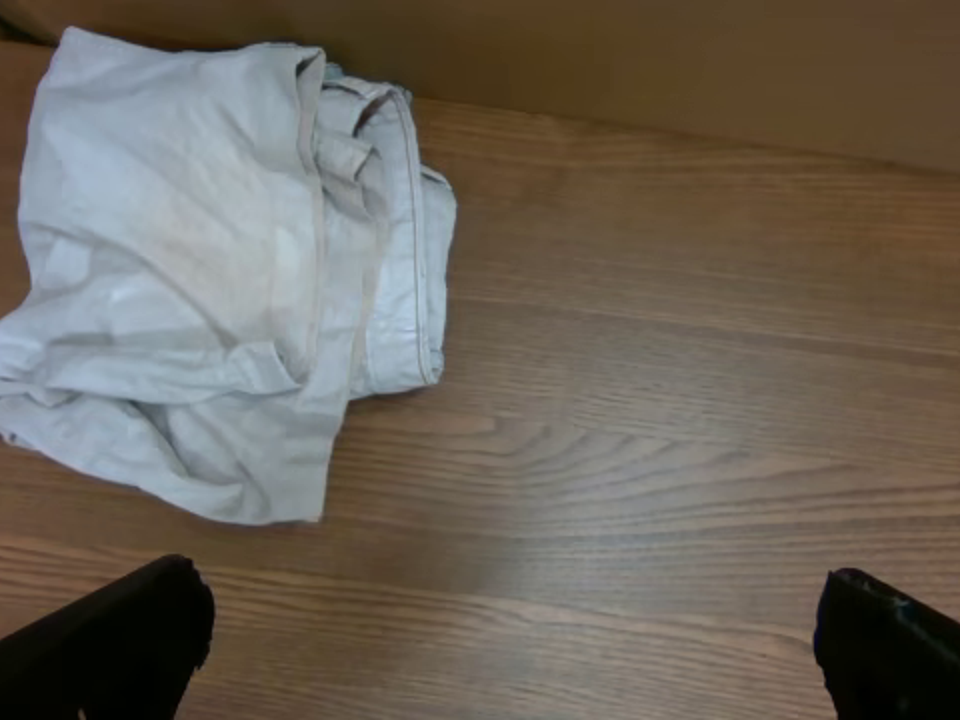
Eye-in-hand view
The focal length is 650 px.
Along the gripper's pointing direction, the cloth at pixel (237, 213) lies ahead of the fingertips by 329 mm.
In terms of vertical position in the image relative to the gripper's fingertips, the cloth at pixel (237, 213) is further up.
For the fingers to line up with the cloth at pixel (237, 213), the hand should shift 171 mm left.
